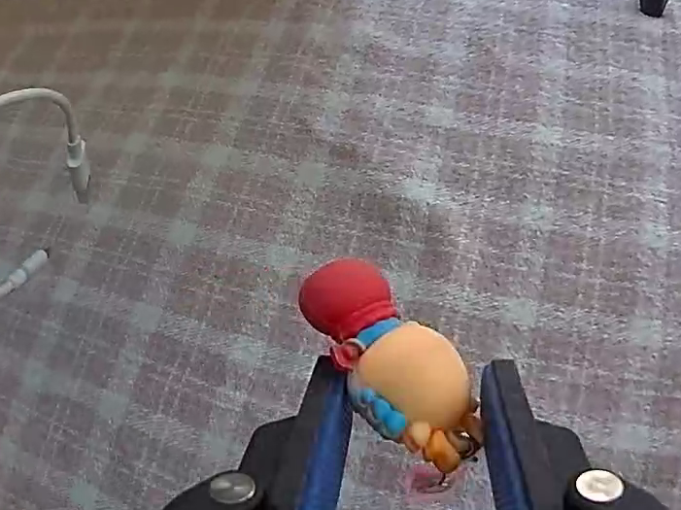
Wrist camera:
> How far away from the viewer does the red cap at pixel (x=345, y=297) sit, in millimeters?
116
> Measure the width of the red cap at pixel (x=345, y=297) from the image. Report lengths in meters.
0.018
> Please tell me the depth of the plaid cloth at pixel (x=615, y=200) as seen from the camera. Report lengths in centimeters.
22.8
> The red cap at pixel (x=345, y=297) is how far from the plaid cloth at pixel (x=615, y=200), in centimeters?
14.7
